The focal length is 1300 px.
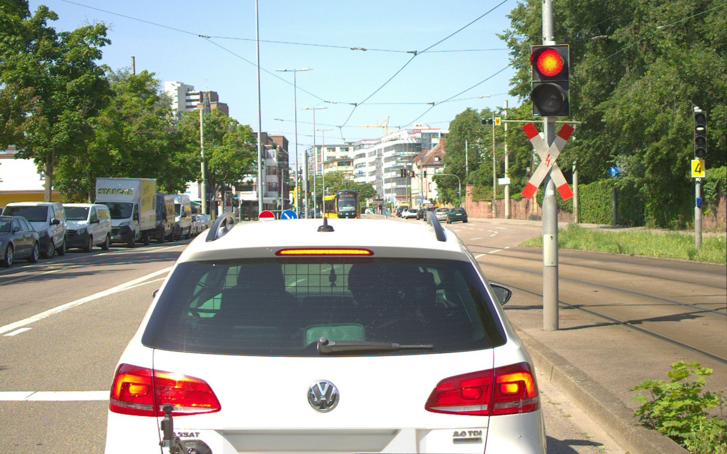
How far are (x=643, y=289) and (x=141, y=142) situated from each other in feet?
156

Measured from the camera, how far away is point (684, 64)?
5329 cm

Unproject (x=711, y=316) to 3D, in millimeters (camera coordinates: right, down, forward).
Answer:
(4170, 1116, 15428)

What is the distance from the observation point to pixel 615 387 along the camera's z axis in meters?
9.71

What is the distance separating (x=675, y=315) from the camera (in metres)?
15.6

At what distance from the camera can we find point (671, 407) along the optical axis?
25.4 feet

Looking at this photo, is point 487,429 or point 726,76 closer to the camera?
point 487,429

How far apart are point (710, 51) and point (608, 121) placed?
34.0ft

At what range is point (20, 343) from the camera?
570 inches

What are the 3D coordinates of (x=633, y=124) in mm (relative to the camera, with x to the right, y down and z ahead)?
(11133, -3977, 53048)

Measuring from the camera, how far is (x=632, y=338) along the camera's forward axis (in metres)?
13.1

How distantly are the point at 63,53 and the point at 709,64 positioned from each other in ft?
88.9

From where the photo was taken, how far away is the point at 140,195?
5880cm

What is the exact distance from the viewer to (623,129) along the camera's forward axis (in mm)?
64032

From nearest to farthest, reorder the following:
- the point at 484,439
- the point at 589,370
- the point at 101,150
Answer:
the point at 484,439 → the point at 589,370 → the point at 101,150

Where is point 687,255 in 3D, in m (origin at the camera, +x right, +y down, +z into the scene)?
(7.46, 0.75, 29.66)

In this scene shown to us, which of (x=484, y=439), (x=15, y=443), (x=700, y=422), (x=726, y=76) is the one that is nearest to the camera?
(x=484, y=439)

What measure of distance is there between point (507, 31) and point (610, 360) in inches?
2088

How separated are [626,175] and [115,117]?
26.6 m

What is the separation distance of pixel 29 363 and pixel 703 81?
43.2 metres

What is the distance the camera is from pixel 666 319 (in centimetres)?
1515

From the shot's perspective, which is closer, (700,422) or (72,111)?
(700,422)
